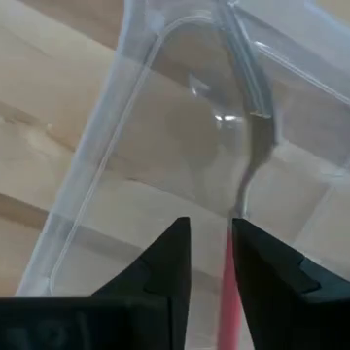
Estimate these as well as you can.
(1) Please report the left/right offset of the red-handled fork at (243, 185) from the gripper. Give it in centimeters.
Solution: 2.1 cm right, roughly.
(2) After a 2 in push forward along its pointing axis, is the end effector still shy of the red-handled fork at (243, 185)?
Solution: yes
